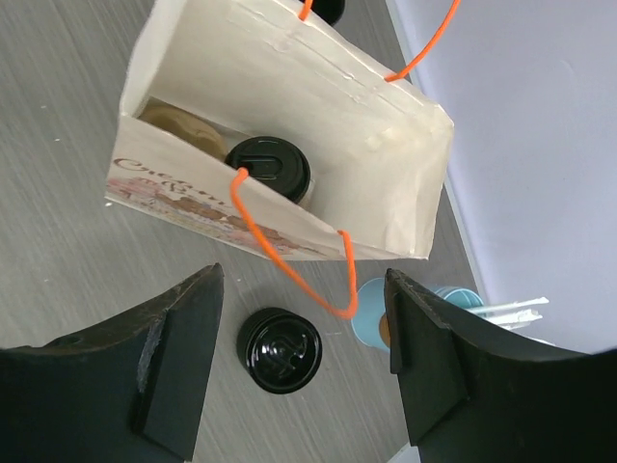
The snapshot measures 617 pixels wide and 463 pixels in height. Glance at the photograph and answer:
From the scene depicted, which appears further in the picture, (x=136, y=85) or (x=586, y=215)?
(x=586, y=215)

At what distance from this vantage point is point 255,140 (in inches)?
15.29

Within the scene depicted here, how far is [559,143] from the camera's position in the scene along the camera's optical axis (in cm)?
53.5

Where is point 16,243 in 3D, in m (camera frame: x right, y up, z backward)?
(-0.289, -0.012, -0.369)

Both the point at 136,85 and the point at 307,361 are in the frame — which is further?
the point at 307,361

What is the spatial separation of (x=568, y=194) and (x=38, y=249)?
0.683 meters

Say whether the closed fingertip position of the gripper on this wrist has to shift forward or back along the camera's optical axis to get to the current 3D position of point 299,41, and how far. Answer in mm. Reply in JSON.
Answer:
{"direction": "forward", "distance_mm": 107}

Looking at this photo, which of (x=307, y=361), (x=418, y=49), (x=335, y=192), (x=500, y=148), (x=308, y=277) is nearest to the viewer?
(x=335, y=192)

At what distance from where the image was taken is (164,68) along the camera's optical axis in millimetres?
328

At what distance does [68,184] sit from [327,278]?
1.109 ft

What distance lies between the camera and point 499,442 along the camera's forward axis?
0.065 meters

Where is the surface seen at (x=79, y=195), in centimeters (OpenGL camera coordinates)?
(-24.4, 3.8, -39.7)

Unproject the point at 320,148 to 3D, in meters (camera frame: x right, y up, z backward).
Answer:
(0.011, 0.088, -0.400)

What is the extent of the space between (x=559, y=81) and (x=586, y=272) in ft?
0.948

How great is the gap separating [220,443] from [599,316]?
59.3 centimetres

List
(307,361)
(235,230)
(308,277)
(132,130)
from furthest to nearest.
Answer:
1. (308,277)
2. (307,361)
3. (235,230)
4. (132,130)

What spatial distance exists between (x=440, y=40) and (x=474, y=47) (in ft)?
0.212

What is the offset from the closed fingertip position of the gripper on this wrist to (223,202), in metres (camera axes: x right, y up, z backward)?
(-0.060, 0.039, -0.124)

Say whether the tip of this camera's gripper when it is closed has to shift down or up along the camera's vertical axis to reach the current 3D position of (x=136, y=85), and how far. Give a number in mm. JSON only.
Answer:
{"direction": "up", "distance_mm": 91}

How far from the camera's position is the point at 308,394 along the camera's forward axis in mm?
525

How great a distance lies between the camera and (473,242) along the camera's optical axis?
71.4 cm

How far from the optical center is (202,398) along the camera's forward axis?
0.402 ft

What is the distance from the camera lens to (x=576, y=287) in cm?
59.7

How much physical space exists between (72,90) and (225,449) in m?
0.449

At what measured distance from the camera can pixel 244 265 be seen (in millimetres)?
484

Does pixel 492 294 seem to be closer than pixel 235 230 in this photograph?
No

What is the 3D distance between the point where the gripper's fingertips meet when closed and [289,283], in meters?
0.371
